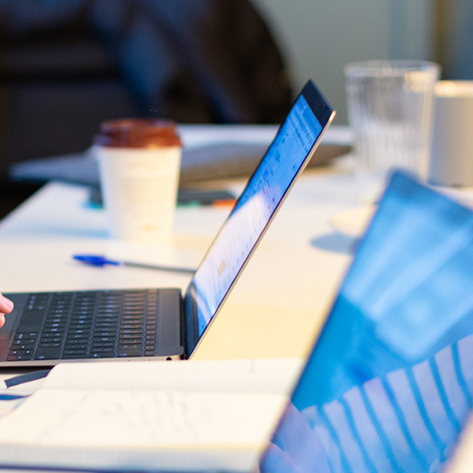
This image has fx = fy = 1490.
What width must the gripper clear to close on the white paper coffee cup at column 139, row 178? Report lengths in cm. ~7.3 centimeters
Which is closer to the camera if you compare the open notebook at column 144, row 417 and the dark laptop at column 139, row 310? the open notebook
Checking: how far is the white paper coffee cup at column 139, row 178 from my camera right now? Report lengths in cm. ~136.7 centimeters
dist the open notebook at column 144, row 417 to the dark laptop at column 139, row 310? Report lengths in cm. ~26.1 centimeters
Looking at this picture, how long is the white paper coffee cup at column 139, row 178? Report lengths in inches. ~4.5 inches
